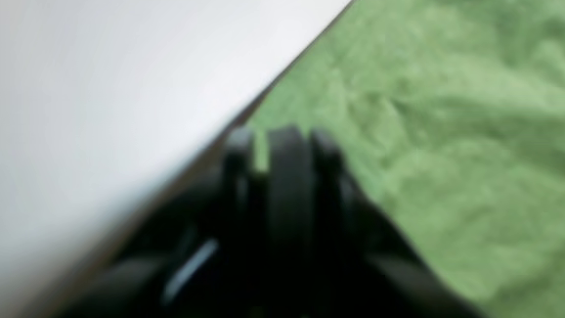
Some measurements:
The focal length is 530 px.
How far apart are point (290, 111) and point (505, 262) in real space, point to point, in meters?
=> ~0.135 m
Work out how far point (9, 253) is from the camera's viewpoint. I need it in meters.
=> ~0.164 m
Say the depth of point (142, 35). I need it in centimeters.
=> ~20.8 cm
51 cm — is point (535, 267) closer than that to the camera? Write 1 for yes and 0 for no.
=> 1
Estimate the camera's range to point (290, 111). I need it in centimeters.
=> ~22.5 cm
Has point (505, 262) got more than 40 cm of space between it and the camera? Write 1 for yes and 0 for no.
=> 0
